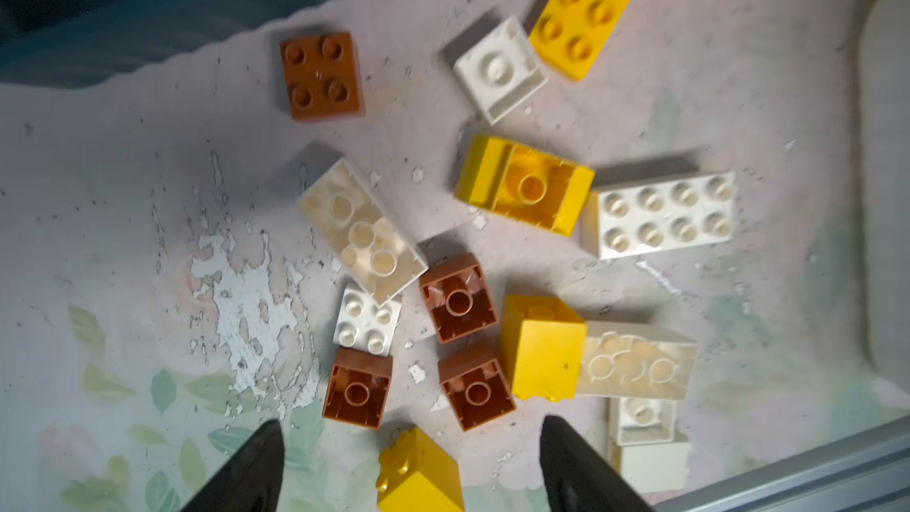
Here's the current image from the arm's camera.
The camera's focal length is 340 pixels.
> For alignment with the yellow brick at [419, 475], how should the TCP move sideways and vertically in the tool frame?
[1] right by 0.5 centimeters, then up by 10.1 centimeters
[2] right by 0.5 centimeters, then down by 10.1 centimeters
[2] right by 0.5 centimeters, then down by 10.1 centimeters
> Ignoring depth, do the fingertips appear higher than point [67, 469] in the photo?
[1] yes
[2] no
[1] yes
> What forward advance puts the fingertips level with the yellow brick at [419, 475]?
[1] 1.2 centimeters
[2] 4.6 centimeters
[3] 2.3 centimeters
[2] 4.6 centimeters
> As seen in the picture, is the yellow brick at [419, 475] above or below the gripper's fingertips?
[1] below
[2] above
[1] below
